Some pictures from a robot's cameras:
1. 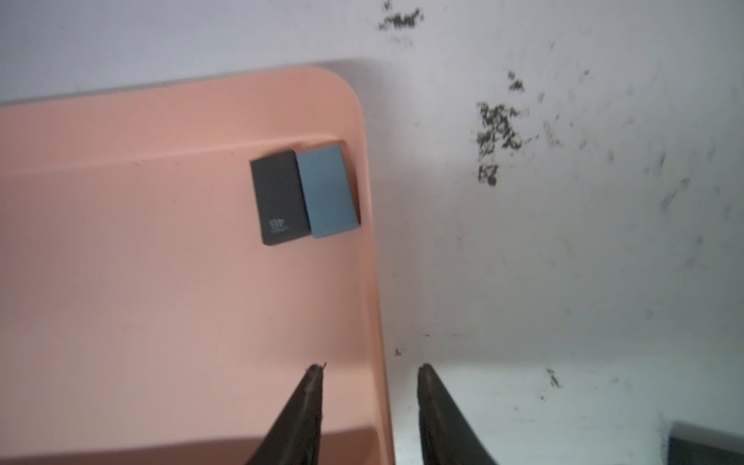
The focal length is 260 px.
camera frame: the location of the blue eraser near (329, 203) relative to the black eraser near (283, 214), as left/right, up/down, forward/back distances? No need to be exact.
right 24 millimetres; up 5 millimetres; forward 1 millimetre

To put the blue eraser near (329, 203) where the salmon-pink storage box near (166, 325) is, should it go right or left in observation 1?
left

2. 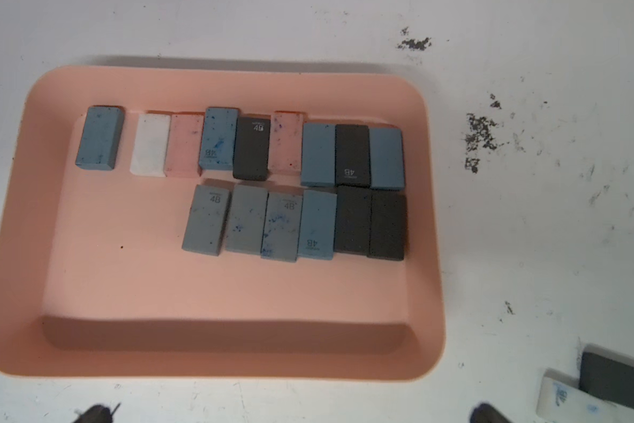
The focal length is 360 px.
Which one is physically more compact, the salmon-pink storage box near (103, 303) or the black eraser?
the black eraser

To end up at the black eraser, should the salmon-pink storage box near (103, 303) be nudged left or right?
right

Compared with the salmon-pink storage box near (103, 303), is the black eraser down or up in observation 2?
down

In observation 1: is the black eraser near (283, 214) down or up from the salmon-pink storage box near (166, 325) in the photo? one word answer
up

